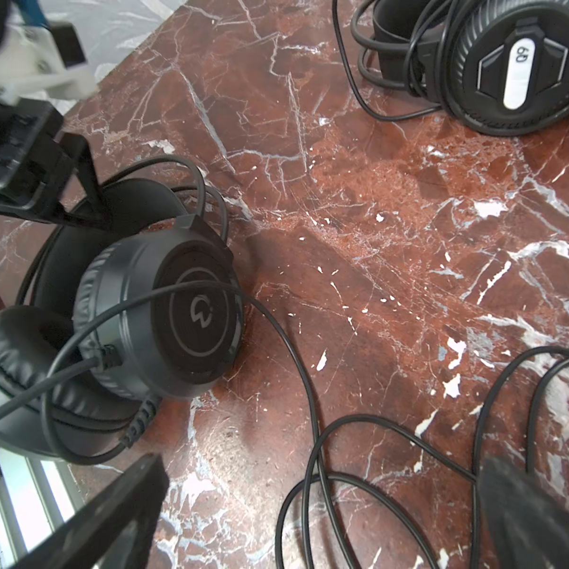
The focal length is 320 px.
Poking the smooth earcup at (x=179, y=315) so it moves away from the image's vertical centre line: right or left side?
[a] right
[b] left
[a] right
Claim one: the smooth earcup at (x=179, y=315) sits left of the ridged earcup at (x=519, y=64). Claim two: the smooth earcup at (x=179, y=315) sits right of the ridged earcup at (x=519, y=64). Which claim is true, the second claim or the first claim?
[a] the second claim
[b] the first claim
[b] the first claim
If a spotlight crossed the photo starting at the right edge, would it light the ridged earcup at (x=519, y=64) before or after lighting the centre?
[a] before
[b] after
[a] before
